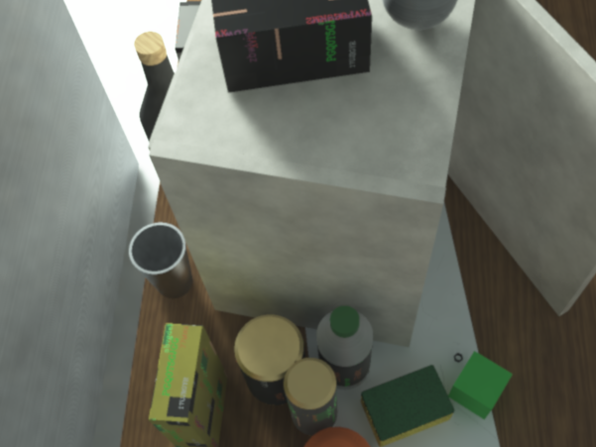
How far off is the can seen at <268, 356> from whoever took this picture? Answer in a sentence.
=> The distance between the lens and the can seen at <268, 356> is 79.2 cm.
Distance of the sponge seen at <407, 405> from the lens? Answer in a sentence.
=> The image puts the sponge seen at <407, 405> at a depth of 82.9 cm.
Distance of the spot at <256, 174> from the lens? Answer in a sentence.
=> Measured from the camera, the spot at <256, 174> is 61.1 cm away.
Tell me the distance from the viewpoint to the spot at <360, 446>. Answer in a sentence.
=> The spot at <360, 446> appears at a camera distance of 78.6 cm.
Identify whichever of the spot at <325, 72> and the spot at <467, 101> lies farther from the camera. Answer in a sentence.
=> Between the spot at <325, 72> and the spot at <467, 101>, the one lying at greater depth is the spot at <467, 101>.
